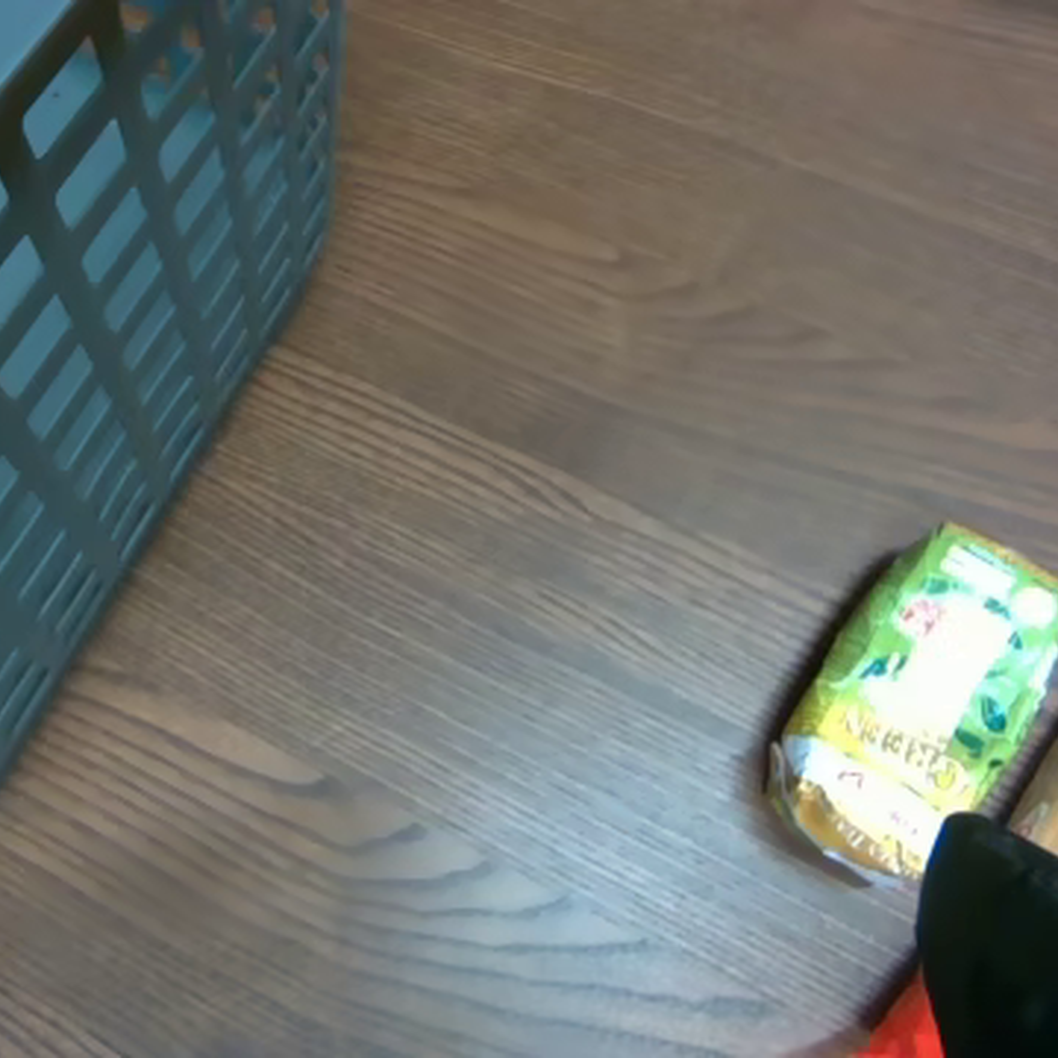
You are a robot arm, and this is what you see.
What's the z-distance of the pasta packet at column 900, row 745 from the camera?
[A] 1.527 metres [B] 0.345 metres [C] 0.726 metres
[B] 0.345 metres
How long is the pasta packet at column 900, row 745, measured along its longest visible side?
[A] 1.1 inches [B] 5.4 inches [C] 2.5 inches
[B] 5.4 inches
